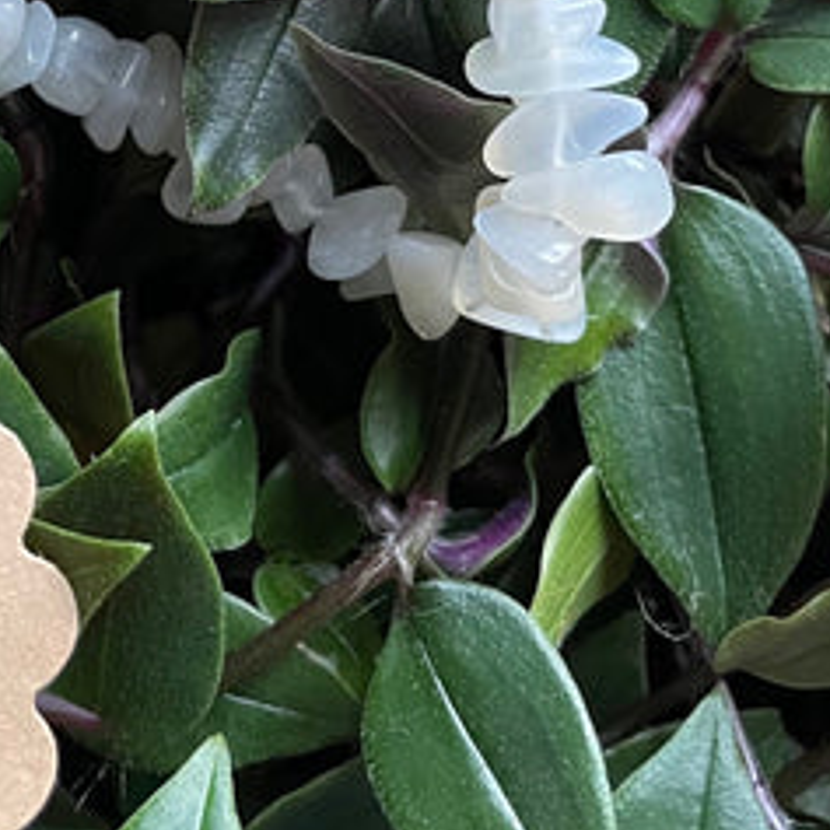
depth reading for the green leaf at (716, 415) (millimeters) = 190
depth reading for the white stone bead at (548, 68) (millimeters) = 181
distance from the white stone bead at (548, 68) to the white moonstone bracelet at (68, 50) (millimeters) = 32
